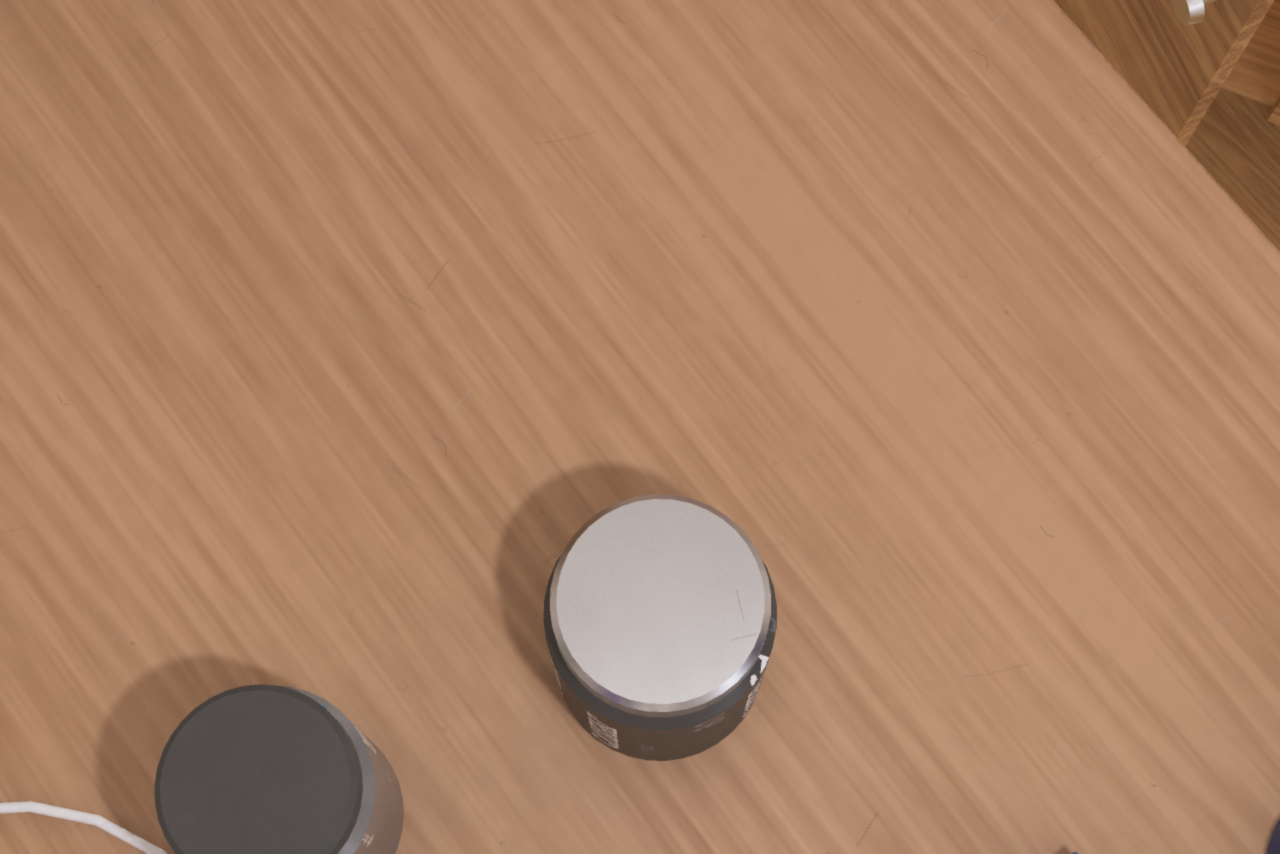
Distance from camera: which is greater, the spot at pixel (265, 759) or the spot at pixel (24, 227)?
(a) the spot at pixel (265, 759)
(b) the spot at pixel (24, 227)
b
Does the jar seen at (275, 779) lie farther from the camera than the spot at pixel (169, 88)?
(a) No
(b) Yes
a
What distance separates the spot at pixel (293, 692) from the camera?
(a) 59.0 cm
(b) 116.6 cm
a
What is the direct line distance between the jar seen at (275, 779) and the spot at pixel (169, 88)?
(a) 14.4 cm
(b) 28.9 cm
b
